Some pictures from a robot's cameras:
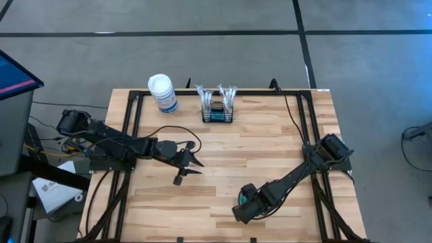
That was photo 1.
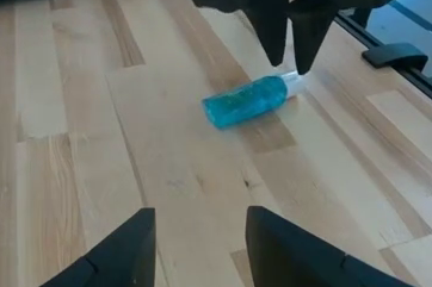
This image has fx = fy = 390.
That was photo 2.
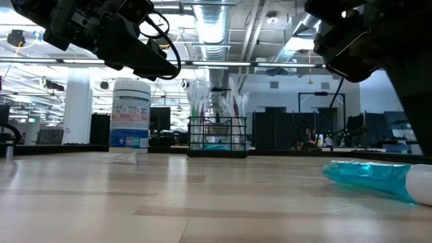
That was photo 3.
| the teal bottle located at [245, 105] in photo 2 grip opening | 0.028 m |
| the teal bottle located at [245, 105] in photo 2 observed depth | 0.321 m |
